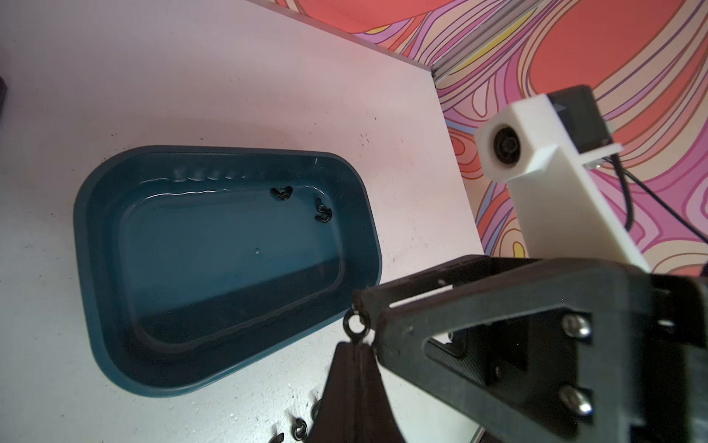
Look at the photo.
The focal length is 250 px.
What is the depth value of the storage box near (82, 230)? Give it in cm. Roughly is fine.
15 cm

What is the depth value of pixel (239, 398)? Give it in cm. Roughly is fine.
23 cm

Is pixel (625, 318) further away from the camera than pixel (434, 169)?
no

